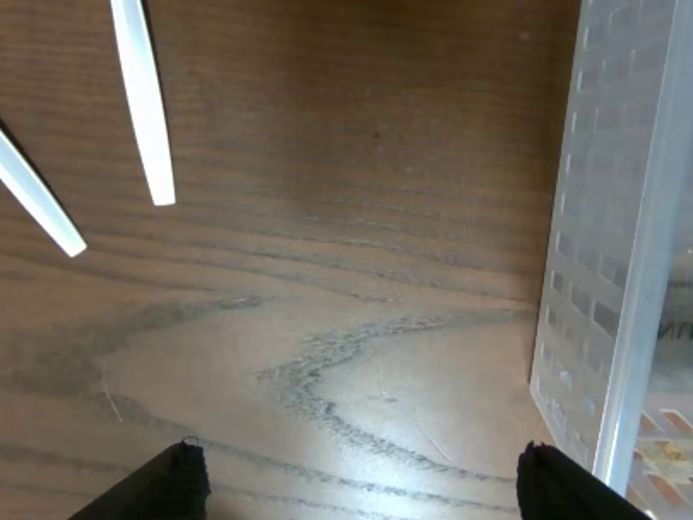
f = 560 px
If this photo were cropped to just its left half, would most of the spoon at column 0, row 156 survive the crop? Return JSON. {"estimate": "yes"}
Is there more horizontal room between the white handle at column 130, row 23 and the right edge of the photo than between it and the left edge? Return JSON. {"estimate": "yes"}
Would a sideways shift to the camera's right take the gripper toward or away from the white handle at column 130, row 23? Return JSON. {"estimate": "away from"}
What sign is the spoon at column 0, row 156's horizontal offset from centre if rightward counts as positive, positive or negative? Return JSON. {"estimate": "negative"}
